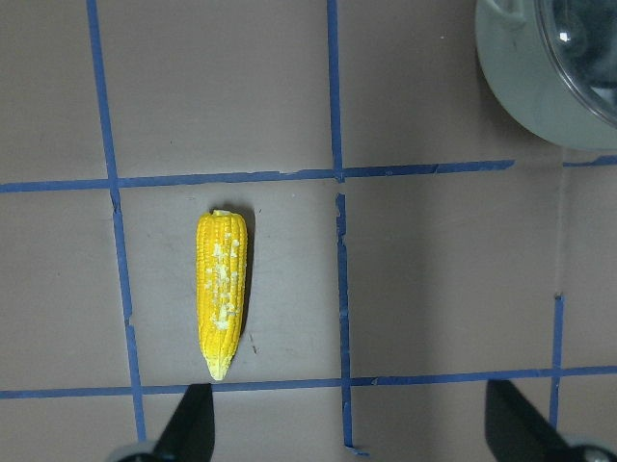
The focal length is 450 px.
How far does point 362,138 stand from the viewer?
1.536 feet

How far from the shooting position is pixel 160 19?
1.469 ft

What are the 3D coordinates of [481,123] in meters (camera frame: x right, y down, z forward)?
(0.177, -0.114, 0.466)

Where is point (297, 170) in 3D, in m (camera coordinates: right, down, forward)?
(-0.015, -0.066, 0.474)

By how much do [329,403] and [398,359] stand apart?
96mm

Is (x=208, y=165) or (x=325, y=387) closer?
(x=208, y=165)

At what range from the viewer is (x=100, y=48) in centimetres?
45.2

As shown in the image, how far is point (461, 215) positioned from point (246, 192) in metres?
0.232

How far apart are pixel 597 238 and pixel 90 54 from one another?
1.866ft

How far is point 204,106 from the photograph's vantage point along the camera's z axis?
462 millimetres

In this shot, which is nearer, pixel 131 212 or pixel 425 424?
pixel 131 212

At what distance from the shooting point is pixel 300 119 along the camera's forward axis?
0.465 metres

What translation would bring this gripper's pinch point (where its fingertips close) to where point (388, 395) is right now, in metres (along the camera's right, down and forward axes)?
(0.078, 0.131, 0.357)

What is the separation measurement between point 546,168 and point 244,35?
343 millimetres

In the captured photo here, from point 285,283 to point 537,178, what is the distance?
0.293m

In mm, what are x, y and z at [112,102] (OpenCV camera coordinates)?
(-205, -135, 461)

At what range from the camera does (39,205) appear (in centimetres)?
47.9

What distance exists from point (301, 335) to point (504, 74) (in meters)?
0.334

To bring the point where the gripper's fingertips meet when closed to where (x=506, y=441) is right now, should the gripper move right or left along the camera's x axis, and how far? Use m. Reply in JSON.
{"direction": "right", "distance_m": 0.044}

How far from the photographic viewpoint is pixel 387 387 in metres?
0.516

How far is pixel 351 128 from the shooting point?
46.6 centimetres

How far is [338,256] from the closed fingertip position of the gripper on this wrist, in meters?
0.332

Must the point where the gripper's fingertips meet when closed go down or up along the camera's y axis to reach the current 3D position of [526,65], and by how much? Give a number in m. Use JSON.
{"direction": "up", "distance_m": 0.194}

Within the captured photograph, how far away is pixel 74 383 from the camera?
20.27 inches

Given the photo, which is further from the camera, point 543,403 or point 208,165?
point 543,403
